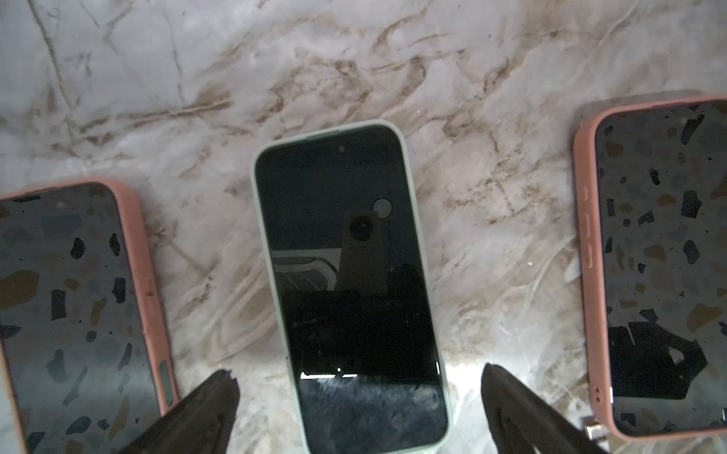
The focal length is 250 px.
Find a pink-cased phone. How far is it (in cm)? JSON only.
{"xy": [584, 142], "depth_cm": 12.0}
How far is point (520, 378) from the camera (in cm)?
13.0
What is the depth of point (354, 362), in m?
0.12
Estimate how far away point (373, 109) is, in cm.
12.7
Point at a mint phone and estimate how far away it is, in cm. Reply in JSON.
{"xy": [331, 178], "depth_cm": 11.7}
